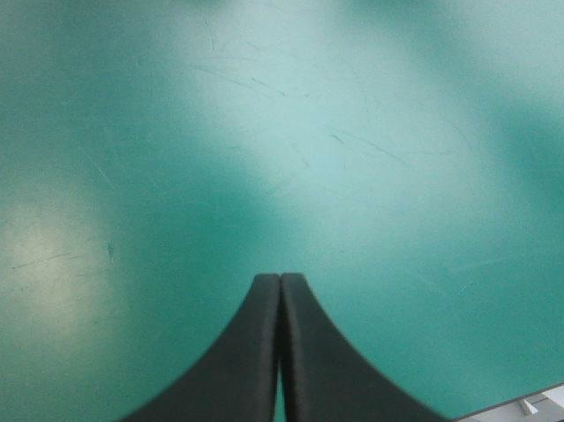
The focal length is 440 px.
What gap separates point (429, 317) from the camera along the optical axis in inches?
10.94

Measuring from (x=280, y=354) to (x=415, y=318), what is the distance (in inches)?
7.76

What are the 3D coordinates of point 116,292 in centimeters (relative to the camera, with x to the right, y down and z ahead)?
(-9.6, 4.7, 25.8)

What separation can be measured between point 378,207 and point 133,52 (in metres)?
0.169

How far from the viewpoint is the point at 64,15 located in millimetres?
240

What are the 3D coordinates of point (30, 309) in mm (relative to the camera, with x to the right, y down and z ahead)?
(-143, 56, 255)

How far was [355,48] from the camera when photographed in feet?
0.839

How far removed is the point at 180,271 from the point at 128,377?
69mm

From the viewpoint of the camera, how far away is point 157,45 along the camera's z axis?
0.792 ft

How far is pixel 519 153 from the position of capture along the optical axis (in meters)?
0.273

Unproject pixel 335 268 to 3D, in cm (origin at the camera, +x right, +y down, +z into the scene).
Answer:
(3.2, 3.5, 26.9)

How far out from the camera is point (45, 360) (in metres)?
0.258

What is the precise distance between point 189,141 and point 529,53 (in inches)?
8.35

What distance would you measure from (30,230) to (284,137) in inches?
6.07

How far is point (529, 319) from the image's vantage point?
285mm

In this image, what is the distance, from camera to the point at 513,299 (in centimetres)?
28.2

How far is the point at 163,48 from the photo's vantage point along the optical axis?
0.241 meters

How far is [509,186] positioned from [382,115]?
9.2cm
